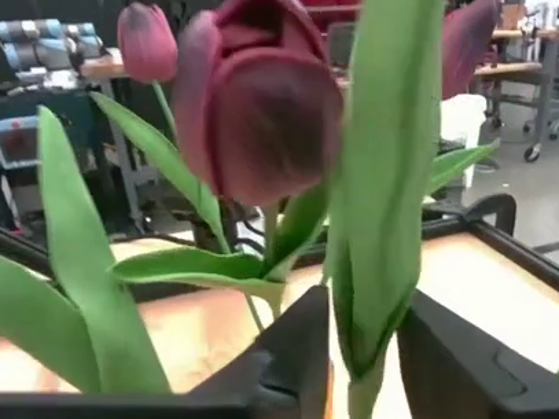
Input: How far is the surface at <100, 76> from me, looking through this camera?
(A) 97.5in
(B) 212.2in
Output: (A) 97.5in
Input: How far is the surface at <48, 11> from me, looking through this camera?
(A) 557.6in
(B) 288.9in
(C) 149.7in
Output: (C) 149.7in
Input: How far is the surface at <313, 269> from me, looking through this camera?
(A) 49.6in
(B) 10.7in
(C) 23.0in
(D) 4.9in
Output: (C) 23.0in
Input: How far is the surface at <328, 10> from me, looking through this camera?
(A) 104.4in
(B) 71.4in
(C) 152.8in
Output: (C) 152.8in
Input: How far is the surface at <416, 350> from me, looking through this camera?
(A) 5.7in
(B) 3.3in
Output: (B) 3.3in
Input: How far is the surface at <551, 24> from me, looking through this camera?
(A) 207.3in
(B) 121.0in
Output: (B) 121.0in
